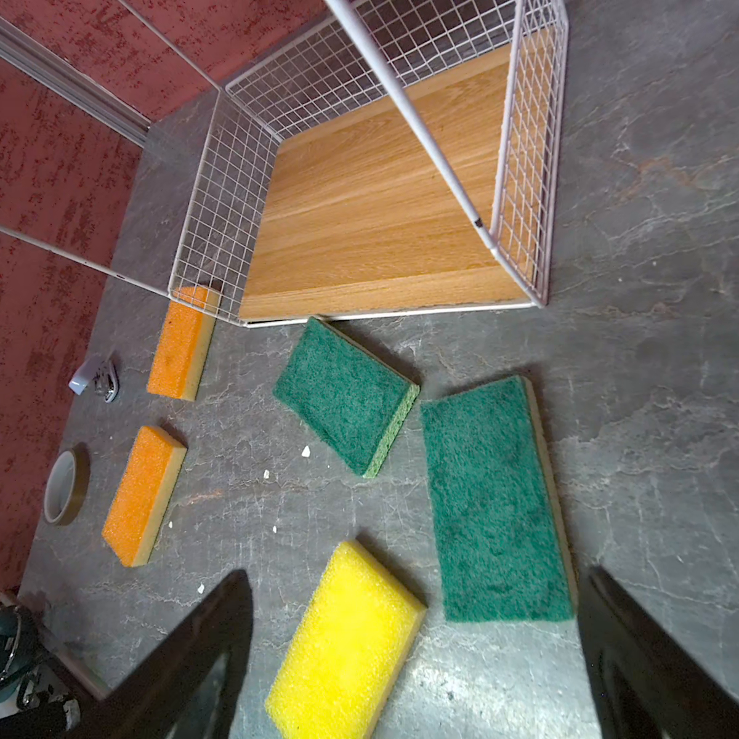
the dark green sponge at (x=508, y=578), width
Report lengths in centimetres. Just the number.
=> 7.1
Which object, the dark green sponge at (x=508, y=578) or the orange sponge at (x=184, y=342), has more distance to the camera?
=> orange sponge
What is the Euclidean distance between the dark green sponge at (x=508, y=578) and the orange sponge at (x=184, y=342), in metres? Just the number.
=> 0.392
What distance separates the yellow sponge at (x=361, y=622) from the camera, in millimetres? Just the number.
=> 256
